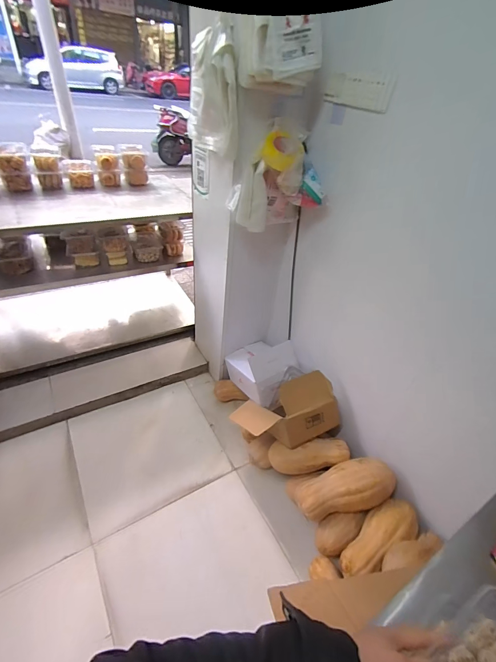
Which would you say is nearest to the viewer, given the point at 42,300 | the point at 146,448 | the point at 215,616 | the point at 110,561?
the point at 215,616

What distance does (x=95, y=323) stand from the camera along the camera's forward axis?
239.7cm

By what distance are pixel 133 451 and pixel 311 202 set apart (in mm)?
1299

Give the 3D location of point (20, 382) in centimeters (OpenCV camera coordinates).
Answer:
(-116.3, 26.2, 163.4)

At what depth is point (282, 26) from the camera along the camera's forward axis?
81.3 cm

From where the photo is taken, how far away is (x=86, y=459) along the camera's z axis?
1.39m

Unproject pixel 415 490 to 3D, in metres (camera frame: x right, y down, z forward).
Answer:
(0.631, 0.601, 1.206)

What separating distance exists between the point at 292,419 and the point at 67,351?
1.29 meters

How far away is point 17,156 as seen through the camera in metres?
1.50

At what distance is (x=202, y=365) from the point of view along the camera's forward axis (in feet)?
6.17

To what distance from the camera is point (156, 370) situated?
1.79 meters

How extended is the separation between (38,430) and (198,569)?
92.9cm

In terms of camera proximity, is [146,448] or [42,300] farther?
[42,300]

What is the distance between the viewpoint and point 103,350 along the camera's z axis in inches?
72.47

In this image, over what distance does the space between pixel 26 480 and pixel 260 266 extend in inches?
52.44

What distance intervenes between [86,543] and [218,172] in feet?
4.80

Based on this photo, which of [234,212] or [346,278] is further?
[346,278]

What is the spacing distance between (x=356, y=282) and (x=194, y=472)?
1084mm

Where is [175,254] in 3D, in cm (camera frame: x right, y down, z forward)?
(-41.1, -43.1, 180.2)

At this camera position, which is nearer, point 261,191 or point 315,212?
point 261,191

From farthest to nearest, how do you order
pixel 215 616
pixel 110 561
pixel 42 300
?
pixel 42 300
pixel 110 561
pixel 215 616

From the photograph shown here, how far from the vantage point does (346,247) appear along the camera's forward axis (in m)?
1.23

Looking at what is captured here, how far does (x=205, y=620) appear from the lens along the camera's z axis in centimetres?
101.8
